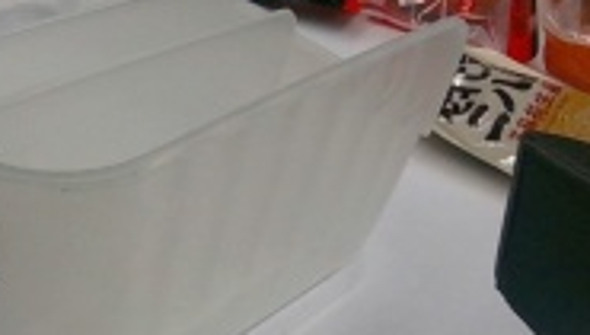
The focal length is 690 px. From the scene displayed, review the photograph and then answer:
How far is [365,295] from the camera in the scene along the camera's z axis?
0.220 m

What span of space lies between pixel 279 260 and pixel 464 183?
0.402ft

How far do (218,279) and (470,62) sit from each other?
0.679ft

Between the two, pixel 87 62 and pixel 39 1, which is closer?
pixel 87 62

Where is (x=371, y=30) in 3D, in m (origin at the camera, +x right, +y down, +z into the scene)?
(0.038, -0.070, 0.368)

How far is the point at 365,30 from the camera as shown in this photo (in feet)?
1.201

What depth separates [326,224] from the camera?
0.608 feet

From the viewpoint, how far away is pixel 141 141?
20.2 centimetres

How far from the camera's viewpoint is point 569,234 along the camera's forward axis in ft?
0.306

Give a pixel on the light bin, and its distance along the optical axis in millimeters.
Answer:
(164, 157), 108 millimeters

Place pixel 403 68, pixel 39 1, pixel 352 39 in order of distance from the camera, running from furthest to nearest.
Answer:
pixel 352 39 → pixel 39 1 → pixel 403 68

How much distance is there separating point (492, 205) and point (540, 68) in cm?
11.2

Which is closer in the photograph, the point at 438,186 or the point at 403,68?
the point at 403,68

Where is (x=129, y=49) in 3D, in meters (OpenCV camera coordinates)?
(-0.052, -0.037, 0.213)

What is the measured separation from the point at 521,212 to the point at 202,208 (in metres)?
0.055

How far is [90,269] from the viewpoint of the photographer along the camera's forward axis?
0.116m

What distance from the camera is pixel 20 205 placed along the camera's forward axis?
0.097 metres

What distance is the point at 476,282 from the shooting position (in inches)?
9.25
